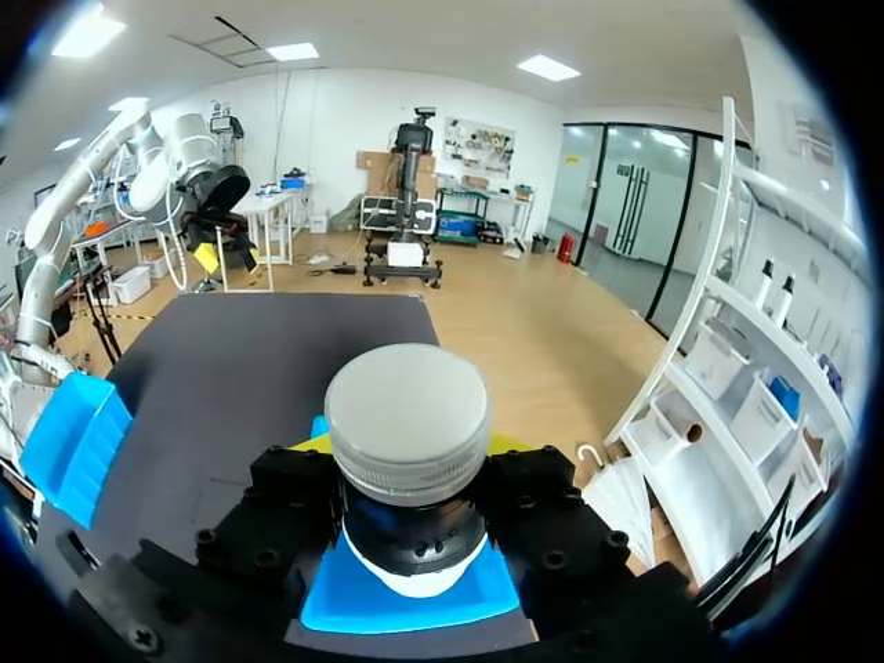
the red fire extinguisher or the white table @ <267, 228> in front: The white table
